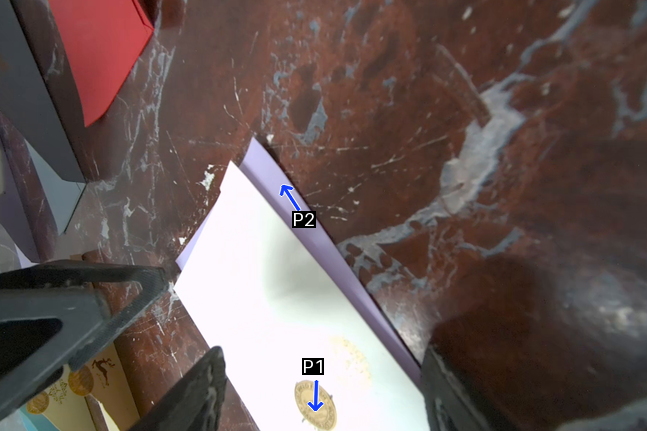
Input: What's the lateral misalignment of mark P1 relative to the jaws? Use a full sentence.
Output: In the left-right direction, mark P1 is displaced from the claw by 0.004 metres to the left.
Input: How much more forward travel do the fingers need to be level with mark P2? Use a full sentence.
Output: Ignoring sideways offset, mark P2 is ahead of the fingertips along the gripper's axis by 0.048 metres.
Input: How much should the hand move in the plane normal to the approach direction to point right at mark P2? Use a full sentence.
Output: Lining the jaws up with mark P2 requires a translation of 0.019 metres to the left and 0.048 metres up.
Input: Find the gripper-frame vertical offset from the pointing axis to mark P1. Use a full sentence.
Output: Measured in the wrist cam image, mark P1's vertical distance from the end effector's aim line is 0.050 metres down.
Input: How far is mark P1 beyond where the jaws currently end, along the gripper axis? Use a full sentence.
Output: Along where the gripper points, the separation between its tips and mark P1 is 0.009 metres.
